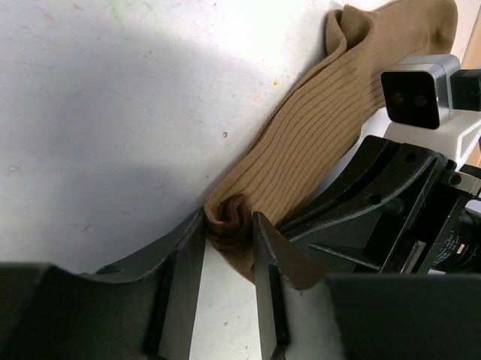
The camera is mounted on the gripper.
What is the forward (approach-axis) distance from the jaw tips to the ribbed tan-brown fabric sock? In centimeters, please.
6.4
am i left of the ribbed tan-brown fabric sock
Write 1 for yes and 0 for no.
1
